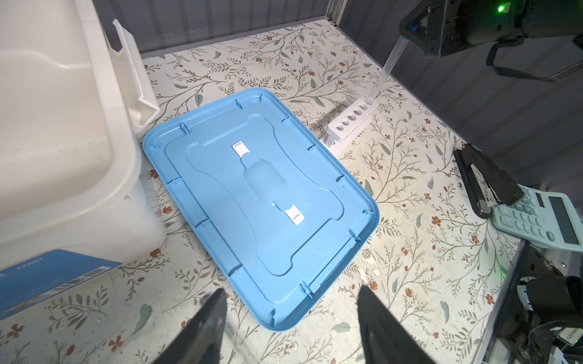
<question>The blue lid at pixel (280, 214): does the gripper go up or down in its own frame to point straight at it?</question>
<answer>Down</answer>
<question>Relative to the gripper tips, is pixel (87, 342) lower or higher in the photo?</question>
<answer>Lower</answer>
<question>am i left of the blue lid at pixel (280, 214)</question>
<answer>No</answer>
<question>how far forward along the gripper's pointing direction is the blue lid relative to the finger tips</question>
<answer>197 mm</answer>
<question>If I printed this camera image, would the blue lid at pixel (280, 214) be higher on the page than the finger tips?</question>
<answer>Yes</answer>
